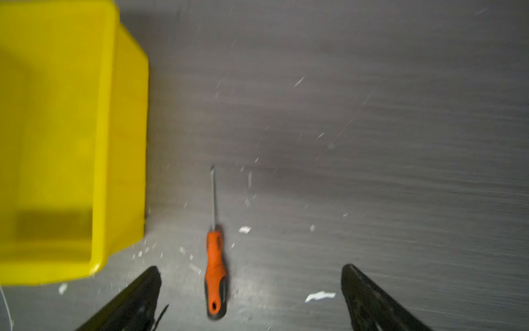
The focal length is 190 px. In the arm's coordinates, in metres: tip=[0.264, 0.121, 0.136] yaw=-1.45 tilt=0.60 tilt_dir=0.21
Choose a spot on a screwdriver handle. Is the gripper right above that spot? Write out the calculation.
Screwdriver handle: at (215, 282)
Spot straight below the gripper: (267, 226)
Error right in the picture ≈ -0.056 m
Error up in the picture ≈ -0.052 m
Picture right, in the arm's axes = (cos(yaw), sin(yaw)) = (cos(-1.45), sin(-1.45)) = (0.121, -0.993)
Picture up, in the arm's axes = (-sin(yaw), cos(yaw)) = (0.993, 0.121)
Move = error right × picture right + error up × picture up = -0.056 × (0.121, -0.993) + (-0.052) × (0.993, 0.121) = (-0.058, 0.049) m
Target = tip + move = (0.264, 0.121) + (-0.058, 0.049) = (0.206, 0.170) m
Length of the move = √((-0.058)² + 0.049²) = 0.076 m
Lined up (within 0.02 m)? 0.076 ≥ 0.02, so no
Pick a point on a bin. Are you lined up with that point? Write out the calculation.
Bin: at (74, 63)
Spot straight below the gripper: (267, 226)
Error right in the picture ≈ -0.239 m
Error up in the picture ≈ 0.183 m
Picture right, in the arm's axes = (cos(yaw), sin(yaw)) = (cos(-1.45), sin(-1.45)) = (0.121, -0.993)
Picture up, in the arm's axes = (-sin(yaw), cos(yaw)) = (0.993, 0.121)
Move = error right × picture right + error up × picture up = -0.239 × (0.121, -0.993) + 0.183 × (0.993, 0.121) = (0.153, 0.259) m
Target = tip + move = (0.264, 0.121) + (0.153, 0.259) = (0.417, 0.380) m
Length of the move = √(0.153² + 0.259²) = 0.301 m
Lined up (within 0.02 m)? 0.301 ≥ 0.02, so no
